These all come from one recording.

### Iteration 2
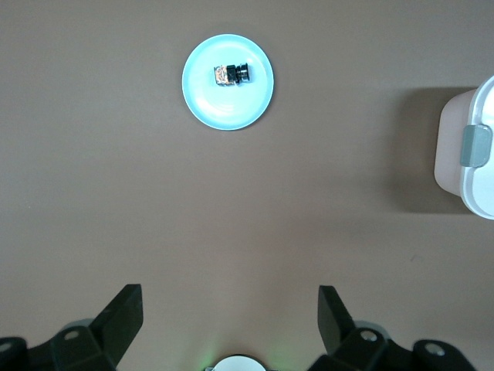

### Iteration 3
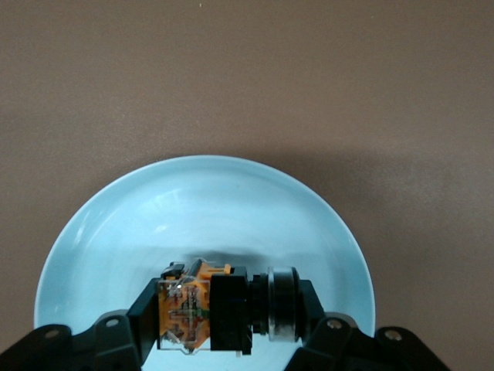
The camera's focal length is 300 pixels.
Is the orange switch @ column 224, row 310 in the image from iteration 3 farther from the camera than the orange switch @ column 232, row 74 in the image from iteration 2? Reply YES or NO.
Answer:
NO
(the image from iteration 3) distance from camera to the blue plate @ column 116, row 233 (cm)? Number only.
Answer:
16.4
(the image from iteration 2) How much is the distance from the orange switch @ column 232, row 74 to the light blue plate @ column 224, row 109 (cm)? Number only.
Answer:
7.2
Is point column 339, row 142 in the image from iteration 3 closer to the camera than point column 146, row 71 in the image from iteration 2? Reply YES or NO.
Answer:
YES
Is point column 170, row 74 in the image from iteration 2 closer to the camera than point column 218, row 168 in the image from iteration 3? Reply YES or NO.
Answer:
NO
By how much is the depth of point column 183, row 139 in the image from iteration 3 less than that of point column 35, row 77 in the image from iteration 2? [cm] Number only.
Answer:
46.7
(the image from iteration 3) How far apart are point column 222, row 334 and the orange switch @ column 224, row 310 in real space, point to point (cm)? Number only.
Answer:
1.1
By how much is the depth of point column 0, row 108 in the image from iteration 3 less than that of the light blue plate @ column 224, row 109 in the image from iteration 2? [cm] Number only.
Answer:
45.7
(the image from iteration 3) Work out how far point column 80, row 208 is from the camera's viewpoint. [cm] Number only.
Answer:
17.0
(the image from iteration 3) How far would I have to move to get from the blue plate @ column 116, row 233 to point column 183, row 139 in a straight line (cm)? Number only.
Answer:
6.3
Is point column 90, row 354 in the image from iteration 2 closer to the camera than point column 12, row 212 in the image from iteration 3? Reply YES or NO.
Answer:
YES
